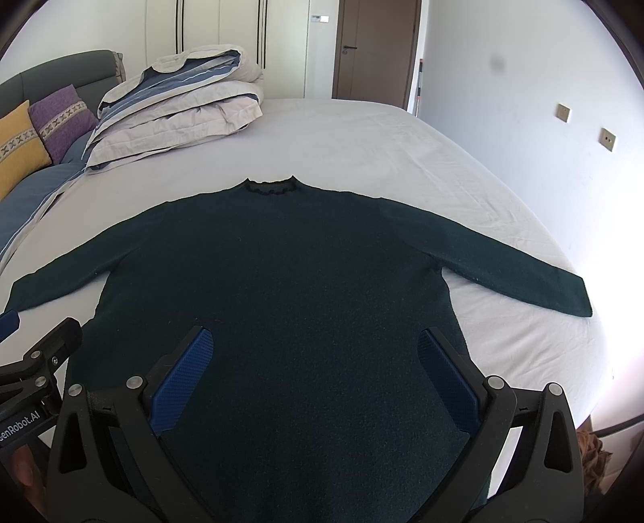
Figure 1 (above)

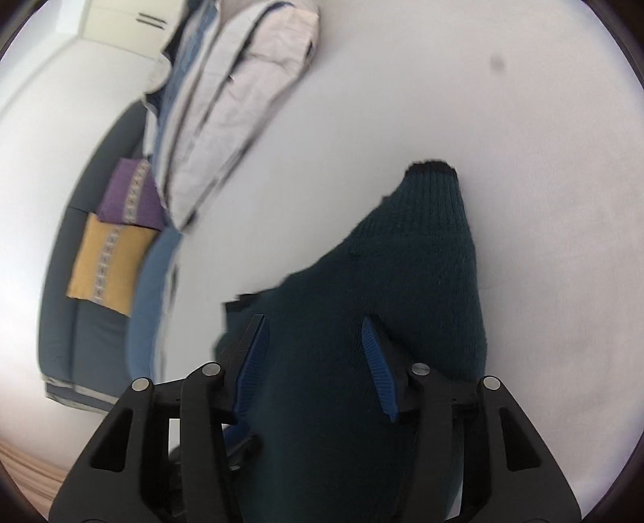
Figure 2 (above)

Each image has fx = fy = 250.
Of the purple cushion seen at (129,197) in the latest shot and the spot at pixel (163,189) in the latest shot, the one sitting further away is the purple cushion seen at (129,197) in the latest shot.
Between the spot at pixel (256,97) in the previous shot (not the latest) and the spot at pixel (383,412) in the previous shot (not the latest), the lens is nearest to the spot at pixel (383,412) in the previous shot (not the latest).
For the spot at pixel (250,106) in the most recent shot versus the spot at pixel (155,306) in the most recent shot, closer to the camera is the spot at pixel (250,106) in the most recent shot.
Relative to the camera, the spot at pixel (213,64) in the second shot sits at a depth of 33.1 cm.
